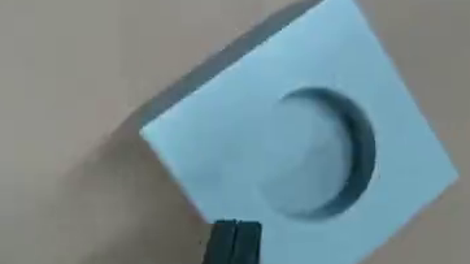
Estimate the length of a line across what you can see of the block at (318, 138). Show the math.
True size ~ 8.8 cm
Edges: (206, 219), (400, 80)
Size in the image = sqrt((400 - 206)**2 + (219 - 80)**2) = 239 px
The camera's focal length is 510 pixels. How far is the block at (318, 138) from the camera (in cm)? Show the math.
Distance = focal length * true size / size in the image = 510 * 8.8 / 239 = 18.8 cm
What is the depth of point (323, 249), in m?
0.187
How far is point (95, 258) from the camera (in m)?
0.244
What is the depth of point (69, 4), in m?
0.236
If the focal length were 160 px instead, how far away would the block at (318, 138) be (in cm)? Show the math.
Distance = focal length * true size / size in the image = 160 * 8.8 / 239 = 5.9 cm
